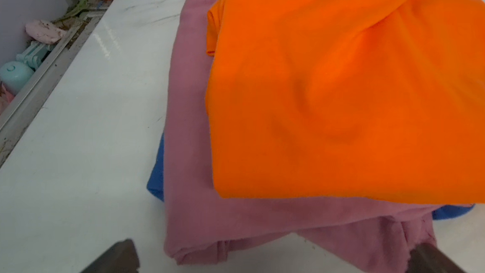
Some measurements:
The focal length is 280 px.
find the forward offset of the folded bright orange t-shirt at (350, 85) from the fingertips along the approach axis
[m] Leave out the unit. 0.064
find the forward offset of the mauve-pink t-shirt at (194, 199) from the fingertips along the approach axis
[m] Leave out the unit. 0.043
Sideways adjustment for the folded bright orange t-shirt at (350, 85)? [m] Leave out the unit. Count right as positive. 0.036
What's the sideways correction so the jaws line up with the mauve-pink t-shirt at (194, 199)? [m] Leave out the unit. Use signs: + is right. -0.041
Should the arm shift up or down, in the image from its camera, to be aimed at the folded bright orange t-shirt at (350, 85)? up
